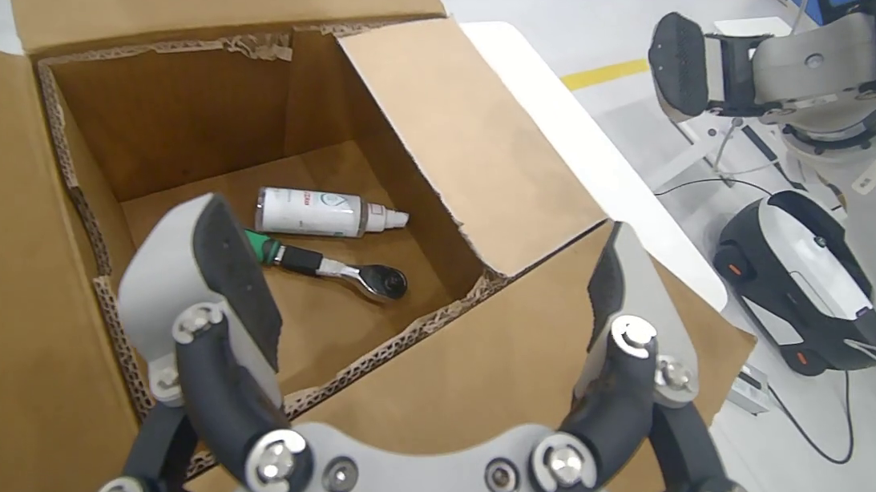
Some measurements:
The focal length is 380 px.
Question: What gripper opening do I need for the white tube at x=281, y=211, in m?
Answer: Roughly 0.039 meters.

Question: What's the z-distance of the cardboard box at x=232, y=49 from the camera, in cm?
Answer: Roughly 26.0 centimeters.

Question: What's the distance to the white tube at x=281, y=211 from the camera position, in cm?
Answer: Roughly 33.3 centimeters.

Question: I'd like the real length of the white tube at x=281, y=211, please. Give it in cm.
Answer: Roughly 14.0 centimeters.

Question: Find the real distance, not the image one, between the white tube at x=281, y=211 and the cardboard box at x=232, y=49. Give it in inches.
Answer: Roughly 5.3 inches.

